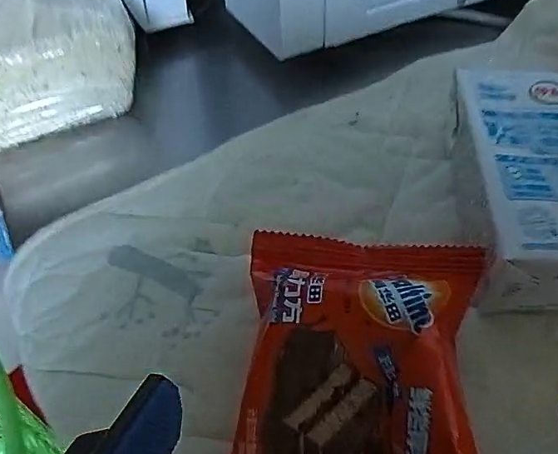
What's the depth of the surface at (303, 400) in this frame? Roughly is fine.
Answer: 151 millimeters
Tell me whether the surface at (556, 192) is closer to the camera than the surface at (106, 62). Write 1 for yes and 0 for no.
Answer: 1
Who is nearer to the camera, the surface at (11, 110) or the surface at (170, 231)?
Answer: the surface at (170, 231)
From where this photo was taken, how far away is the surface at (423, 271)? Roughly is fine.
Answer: 171 millimeters
